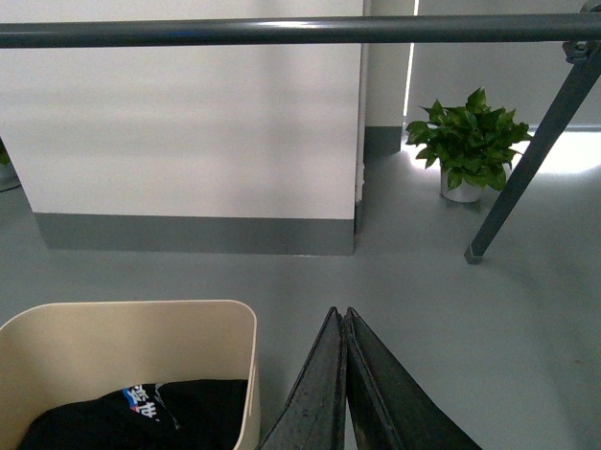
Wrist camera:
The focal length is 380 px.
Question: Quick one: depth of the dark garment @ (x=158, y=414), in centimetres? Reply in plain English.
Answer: The distance from the camera to the dark garment @ (x=158, y=414) is 59.0 centimetres.

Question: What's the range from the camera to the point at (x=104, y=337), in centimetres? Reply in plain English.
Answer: Looking through the camera, the point at (x=104, y=337) is about 59.1 centimetres away.

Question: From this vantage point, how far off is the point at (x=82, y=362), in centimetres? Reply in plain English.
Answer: Looking through the camera, the point at (x=82, y=362) is about 60.6 centimetres away.

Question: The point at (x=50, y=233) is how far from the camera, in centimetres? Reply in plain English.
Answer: Along the camera's viewing axis, the point at (x=50, y=233) is 109.4 centimetres out.

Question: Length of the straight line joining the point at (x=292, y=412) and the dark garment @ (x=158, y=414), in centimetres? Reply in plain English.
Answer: As the crow flies, the point at (x=292, y=412) to the dark garment @ (x=158, y=414) is 62.9 centimetres.

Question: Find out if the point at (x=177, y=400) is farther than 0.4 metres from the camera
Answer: yes

